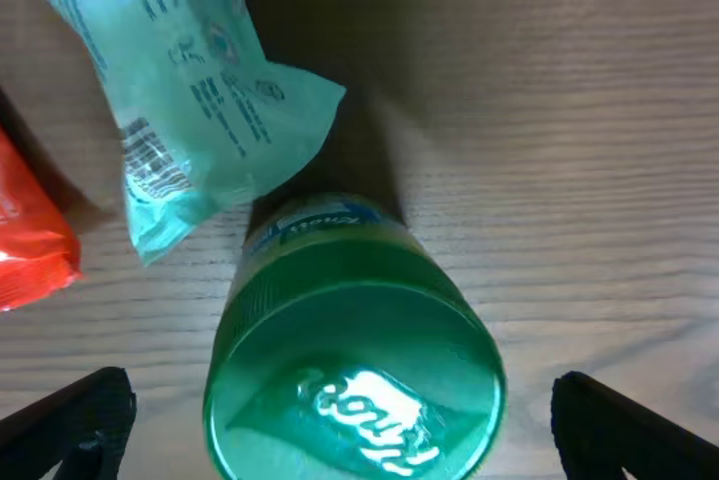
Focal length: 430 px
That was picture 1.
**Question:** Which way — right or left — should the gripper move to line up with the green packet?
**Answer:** left

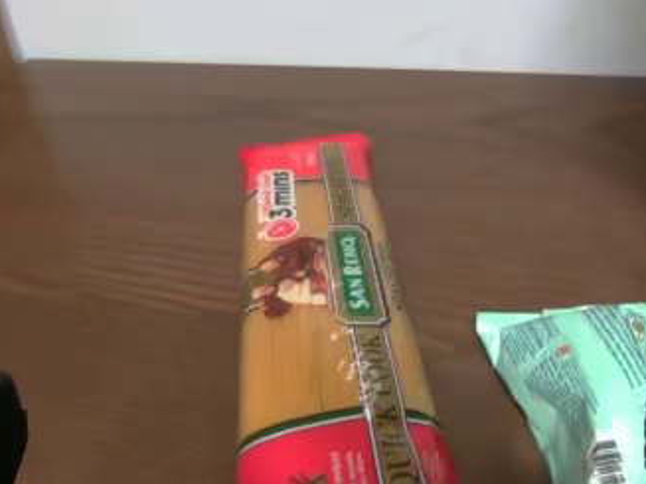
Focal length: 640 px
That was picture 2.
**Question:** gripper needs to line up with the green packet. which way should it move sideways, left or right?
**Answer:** right

